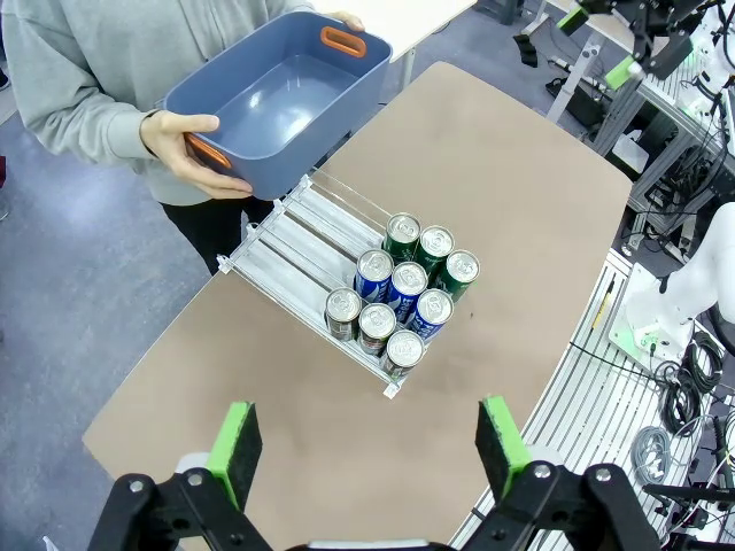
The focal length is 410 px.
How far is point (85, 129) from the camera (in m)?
0.43
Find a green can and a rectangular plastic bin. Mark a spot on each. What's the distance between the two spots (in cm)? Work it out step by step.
Green can: pixel (404, 229), depth ≈ 57.7 cm
Rectangular plastic bin: pixel (300, 80), depth ≈ 58.6 cm
Difference in the image plane ≈ 28.4 cm
Depth difference = 58.6 - 57.7 = 0.9 cm
Straight-line distance = √(difference in the image plane² + depth difference²) = √(28.4² + 0.9²) = 28.4 cm
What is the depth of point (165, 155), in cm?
43.4
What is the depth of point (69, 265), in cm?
160.2
